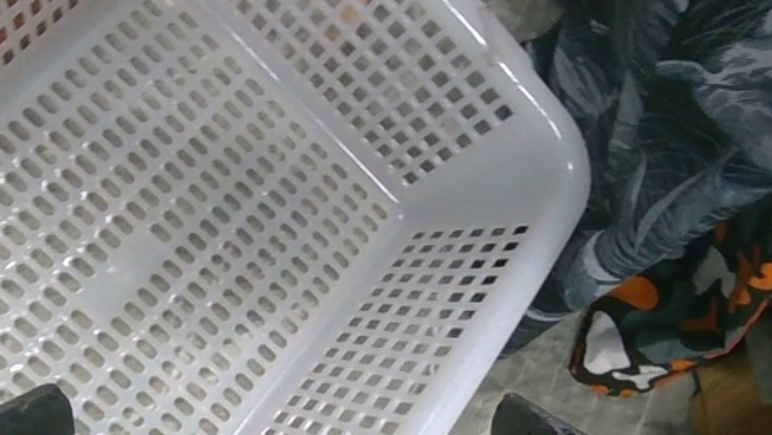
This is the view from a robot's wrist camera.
the basket at x=140, y=155 separation from fingertips (cm) = 24.1
